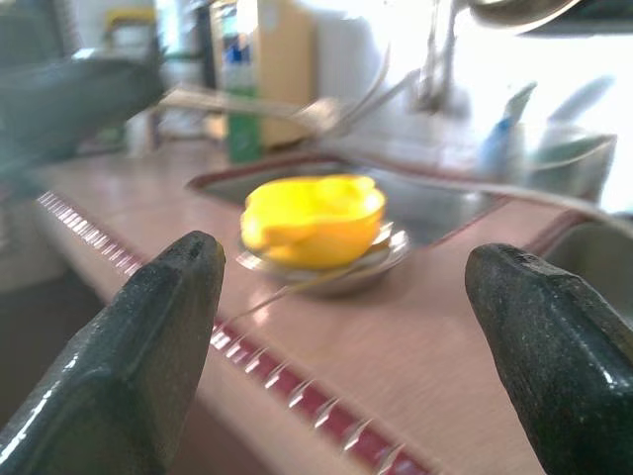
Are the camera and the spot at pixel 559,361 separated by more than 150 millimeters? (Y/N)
N
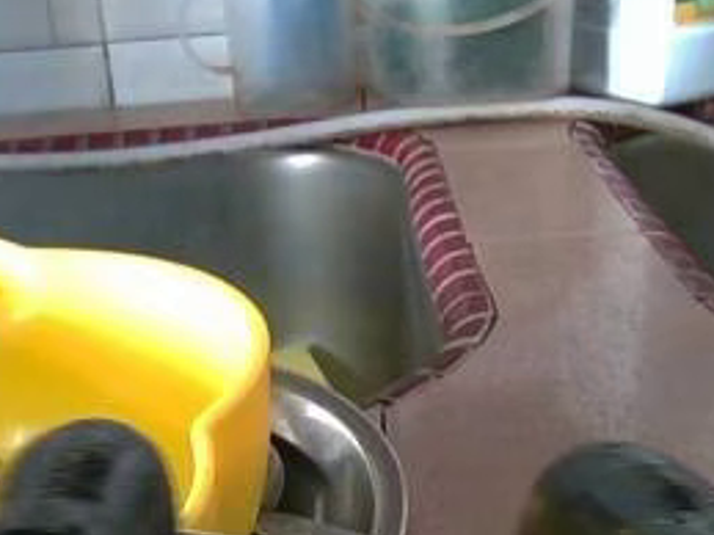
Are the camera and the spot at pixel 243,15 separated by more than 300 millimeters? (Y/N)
Y
